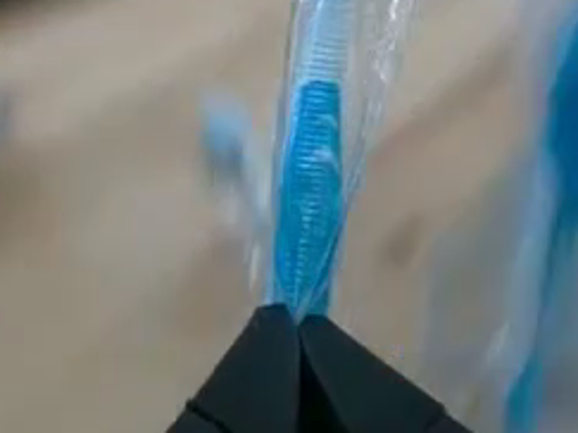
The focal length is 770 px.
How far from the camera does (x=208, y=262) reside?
0.287m

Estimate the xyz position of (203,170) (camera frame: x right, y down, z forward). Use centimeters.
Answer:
(-3.6, -1.9, 32.0)

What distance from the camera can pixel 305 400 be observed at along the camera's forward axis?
0.087 m

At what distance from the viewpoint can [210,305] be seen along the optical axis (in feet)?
0.896

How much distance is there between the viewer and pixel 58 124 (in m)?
0.345

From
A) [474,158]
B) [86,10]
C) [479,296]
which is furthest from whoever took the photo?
[86,10]

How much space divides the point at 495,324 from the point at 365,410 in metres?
0.197

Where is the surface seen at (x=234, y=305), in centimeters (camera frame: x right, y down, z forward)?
(-2.0, 3.1, 27.3)

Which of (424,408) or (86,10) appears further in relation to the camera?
(86,10)

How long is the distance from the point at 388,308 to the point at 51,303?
121mm

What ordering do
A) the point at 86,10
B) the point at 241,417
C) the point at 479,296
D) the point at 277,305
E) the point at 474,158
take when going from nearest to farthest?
the point at 241,417 → the point at 277,305 → the point at 479,296 → the point at 474,158 → the point at 86,10

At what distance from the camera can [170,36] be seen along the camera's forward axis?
1.270 feet

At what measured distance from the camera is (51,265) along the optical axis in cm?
28.9

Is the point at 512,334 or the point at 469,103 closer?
the point at 512,334

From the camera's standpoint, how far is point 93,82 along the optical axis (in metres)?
0.366

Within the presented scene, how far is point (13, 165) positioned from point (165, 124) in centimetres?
6.9

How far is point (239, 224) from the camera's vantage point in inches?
11.74

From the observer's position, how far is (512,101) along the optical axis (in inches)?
13.38

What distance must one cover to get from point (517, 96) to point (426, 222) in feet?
0.281

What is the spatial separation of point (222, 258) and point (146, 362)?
2.00 inches

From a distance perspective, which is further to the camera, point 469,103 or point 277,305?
point 469,103

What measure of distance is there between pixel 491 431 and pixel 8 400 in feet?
0.505

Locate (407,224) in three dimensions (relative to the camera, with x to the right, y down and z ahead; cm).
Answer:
(4.4, 0.3, 29.5)
